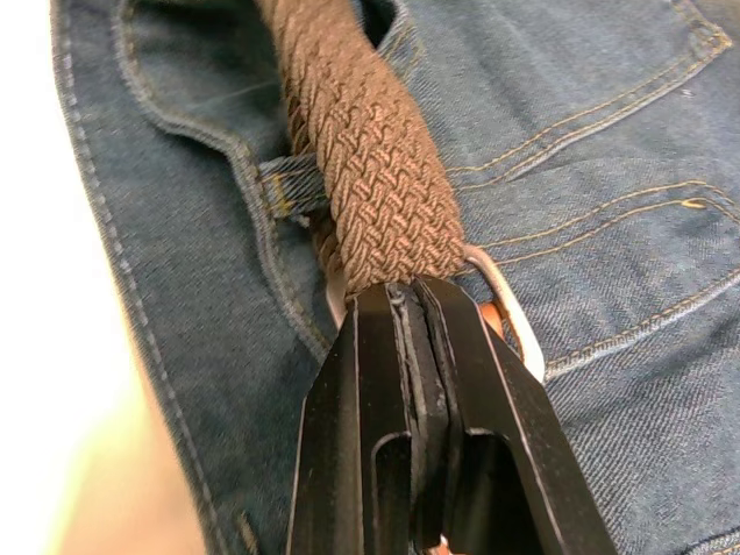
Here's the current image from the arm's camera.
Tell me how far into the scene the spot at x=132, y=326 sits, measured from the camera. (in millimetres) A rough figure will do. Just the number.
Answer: 112
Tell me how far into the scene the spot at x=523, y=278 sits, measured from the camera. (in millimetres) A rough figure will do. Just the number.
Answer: 138
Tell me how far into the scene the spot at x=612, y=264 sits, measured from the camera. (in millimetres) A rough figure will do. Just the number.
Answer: 150
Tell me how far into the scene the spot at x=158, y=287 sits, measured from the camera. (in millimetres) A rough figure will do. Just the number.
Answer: 116
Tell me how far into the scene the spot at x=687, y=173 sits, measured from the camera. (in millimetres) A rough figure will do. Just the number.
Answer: 180
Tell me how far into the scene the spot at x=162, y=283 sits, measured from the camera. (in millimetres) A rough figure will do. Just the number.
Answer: 117
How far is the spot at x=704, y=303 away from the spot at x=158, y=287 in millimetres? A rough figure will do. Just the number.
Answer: 169
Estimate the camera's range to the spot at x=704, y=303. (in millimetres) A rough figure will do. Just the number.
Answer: 152
